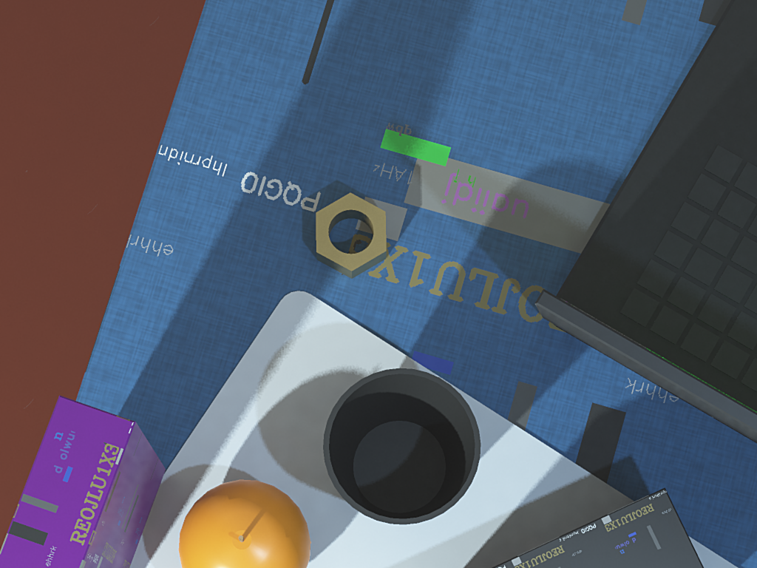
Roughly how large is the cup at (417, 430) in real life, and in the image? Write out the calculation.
Real span: about 8.0 cm
Edges: (346, 501), (457, 391)
Span in pixels = sqrt((457 - 346)^2 + (501 - 391)^2) = 156 px
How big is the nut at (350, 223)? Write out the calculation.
Real span: about 4.7 cm
Edges: (350, 193), (352, 278)
Span in pixels = sqrt((352 - 350)^2 + (278 - 193)^2) = 85 px
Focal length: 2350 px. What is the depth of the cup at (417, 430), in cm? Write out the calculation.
Depth = focal length * real span / span in pixels = 2350 * 8.0 / 156 = 120.5 cm
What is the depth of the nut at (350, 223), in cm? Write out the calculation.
Depth = focal length * real span / span in pixels = 2350 * 4.7 / 85 = 129.9 cm
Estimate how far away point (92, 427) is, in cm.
111.2
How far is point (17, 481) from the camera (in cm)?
207.0
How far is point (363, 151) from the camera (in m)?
1.324
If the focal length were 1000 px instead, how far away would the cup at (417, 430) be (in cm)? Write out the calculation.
Depth = focal length * real span / span in pixels = 1000 * 8.0 / 156 = 51.3 cm
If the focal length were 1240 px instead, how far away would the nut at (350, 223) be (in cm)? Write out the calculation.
Depth = focal length * real span / span in pixels = 1240 * 4.7 / 85 = 68.6 cm
